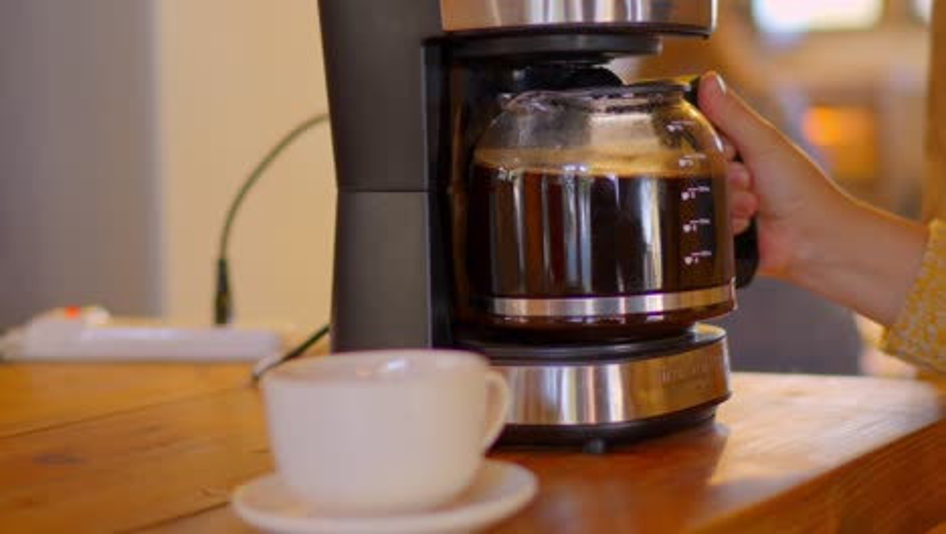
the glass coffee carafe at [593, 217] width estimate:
14.5 cm
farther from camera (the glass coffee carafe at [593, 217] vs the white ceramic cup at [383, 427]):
The glass coffee carafe
